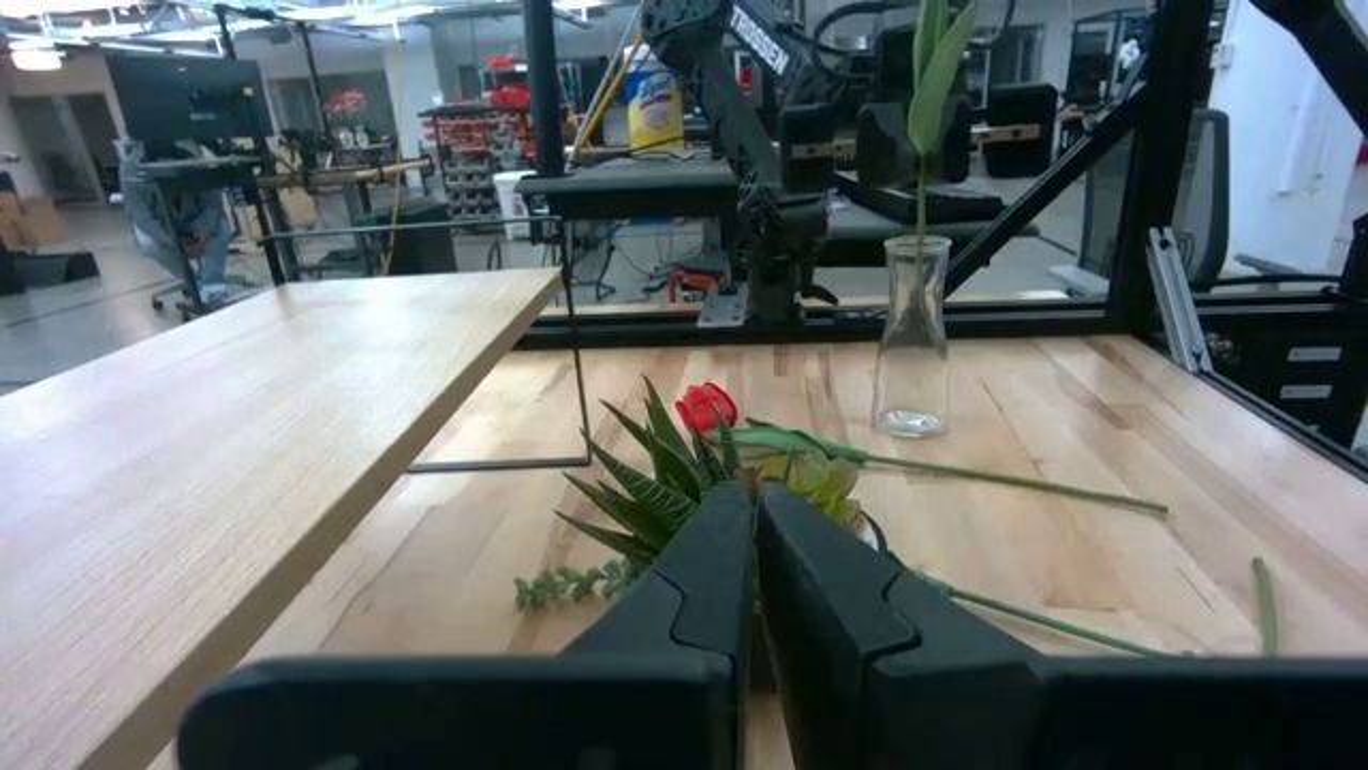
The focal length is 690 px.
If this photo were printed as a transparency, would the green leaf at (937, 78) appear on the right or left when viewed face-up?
right
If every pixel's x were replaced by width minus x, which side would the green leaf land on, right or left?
left
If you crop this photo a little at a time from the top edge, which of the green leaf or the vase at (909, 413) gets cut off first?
the green leaf
